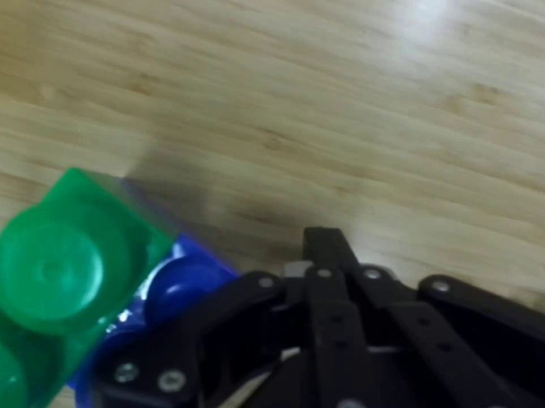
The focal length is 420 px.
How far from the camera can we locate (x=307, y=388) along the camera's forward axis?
83 mm

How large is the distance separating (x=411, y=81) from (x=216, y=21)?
3.56 inches

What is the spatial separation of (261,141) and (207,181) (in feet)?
0.096

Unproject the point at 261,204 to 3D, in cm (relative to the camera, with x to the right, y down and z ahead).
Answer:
(-0.5, 0.0, 18.2)

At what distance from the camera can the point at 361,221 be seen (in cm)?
19.0

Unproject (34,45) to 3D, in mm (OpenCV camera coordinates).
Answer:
(-96, -64, 164)

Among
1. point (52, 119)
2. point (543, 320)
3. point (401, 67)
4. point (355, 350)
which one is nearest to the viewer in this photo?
point (355, 350)

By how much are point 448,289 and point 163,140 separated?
121 mm

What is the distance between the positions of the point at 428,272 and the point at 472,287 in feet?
0.245

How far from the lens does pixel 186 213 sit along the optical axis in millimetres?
176

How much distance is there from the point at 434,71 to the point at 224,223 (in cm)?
11.7

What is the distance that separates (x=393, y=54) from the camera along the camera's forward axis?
7.46 inches

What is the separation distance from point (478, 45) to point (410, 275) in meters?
0.111

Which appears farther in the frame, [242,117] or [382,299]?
[242,117]

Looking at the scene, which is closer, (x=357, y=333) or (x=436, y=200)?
(x=357, y=333)

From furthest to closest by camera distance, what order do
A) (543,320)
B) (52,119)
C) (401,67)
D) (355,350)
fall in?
(401,67), (52,119), (543,320), (355,350)

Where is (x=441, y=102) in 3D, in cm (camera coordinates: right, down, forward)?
(7.7, -4.7, 19.4)

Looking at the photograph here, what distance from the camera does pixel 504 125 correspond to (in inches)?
7.86

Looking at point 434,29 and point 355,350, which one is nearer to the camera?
point 355,350

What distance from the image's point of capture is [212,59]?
0.578 ft

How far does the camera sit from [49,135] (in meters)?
0.166

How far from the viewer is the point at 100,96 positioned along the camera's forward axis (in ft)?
0.553

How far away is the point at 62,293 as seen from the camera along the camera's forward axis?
87 millimetres
